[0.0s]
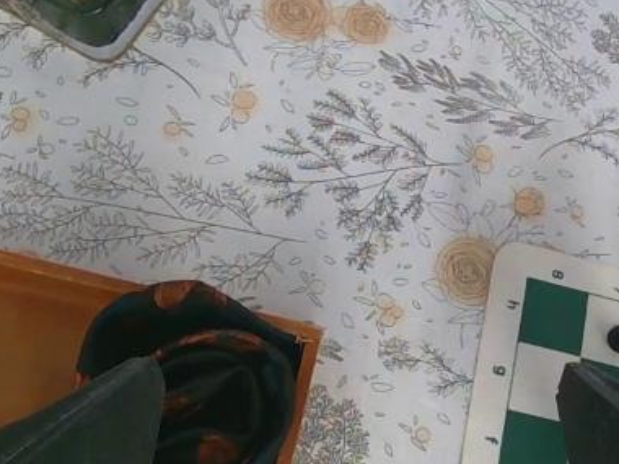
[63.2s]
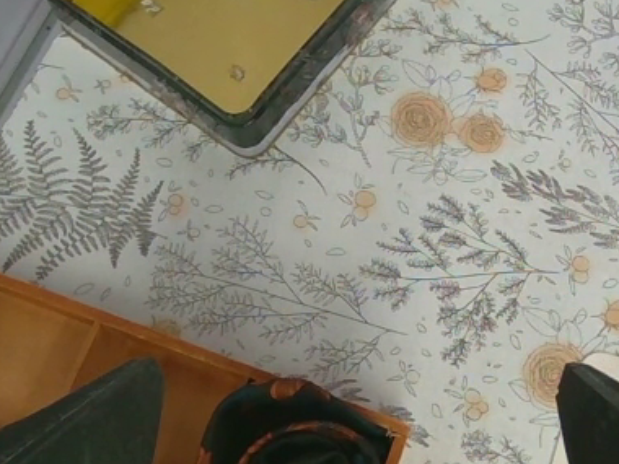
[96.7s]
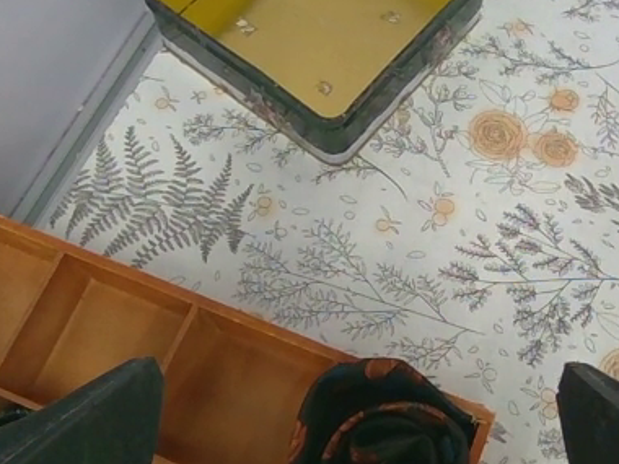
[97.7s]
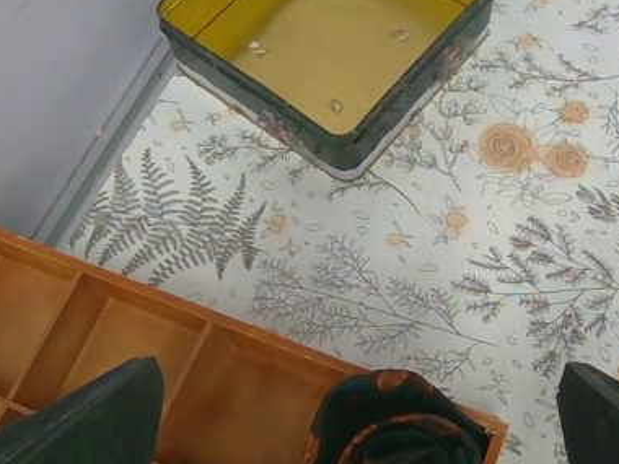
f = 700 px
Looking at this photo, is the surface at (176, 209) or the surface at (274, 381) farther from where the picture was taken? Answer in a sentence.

It's the surface at (176, 209).

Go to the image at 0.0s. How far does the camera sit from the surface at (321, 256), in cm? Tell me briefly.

Approximately 37.6 centimetres.

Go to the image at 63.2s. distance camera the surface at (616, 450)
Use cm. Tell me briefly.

10.8 centimetres.

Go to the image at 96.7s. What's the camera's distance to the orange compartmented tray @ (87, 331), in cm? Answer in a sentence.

It's about 43.5 centimetres away.

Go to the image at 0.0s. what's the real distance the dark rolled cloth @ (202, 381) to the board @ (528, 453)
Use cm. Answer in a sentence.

My estimate is 17.4 centimetres.

